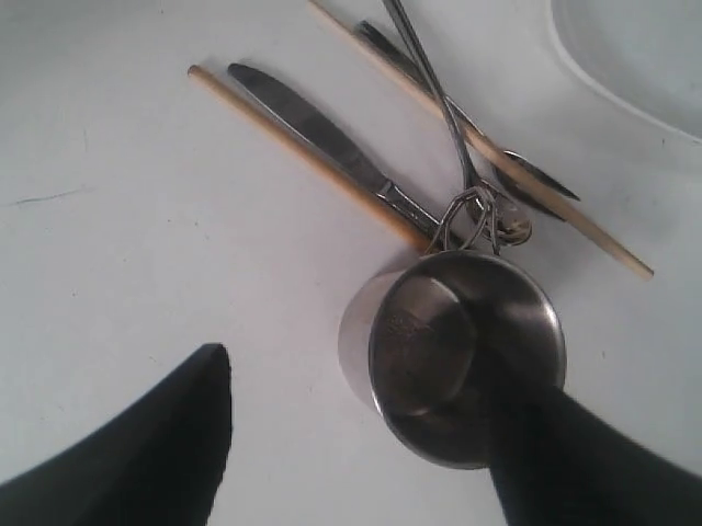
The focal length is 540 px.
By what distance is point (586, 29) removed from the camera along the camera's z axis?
1.089 ft

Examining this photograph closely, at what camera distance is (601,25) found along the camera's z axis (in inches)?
13.21

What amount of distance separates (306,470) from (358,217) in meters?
0.128

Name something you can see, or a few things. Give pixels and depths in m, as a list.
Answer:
- mug (466, 352): 0.286 m

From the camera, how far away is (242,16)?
0.289 m

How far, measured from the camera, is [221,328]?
0.263m

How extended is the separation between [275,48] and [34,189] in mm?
138

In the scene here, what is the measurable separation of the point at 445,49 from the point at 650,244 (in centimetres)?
16.8

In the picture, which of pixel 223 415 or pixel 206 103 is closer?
pixel 223 415

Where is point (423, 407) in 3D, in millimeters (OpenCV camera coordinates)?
(38, 86, 277)

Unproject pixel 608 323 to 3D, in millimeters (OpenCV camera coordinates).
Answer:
(147, 48, 310)

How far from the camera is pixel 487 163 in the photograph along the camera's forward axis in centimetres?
30.3

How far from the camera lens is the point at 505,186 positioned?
303 millimetres

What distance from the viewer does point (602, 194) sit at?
0.322m

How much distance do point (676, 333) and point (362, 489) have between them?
0.203 metres

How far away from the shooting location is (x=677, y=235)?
329mm

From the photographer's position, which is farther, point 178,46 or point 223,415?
point 178,46

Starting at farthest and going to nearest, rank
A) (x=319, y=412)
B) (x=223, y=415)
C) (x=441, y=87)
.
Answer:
(x=441, y=87)
(x=319, y=412)
(x=223, y=415)
